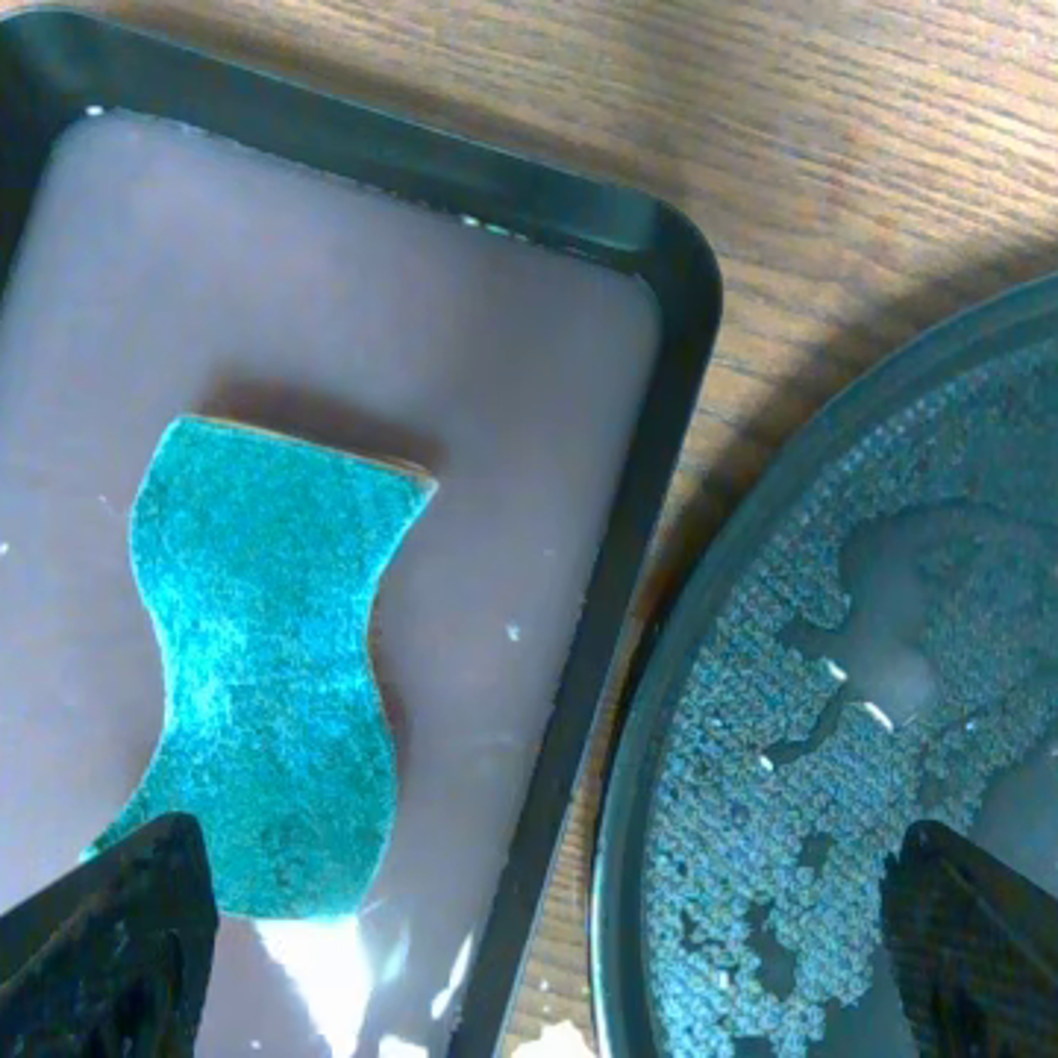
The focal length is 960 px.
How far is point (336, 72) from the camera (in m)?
0.26
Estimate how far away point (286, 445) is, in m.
0.23
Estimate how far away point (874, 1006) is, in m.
0.27
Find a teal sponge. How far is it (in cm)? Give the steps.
Position in the image: (274, 662)
Edges: (229, 915), (291, 440)
Span in pixels = √((291 − 229)² + (915 − 440)²) = 479 px
Physical span ≈ 11.3 cm
Depth = focal length × physical span / span in pixels = 960 × 11.3 / 479 = 22.6 cm
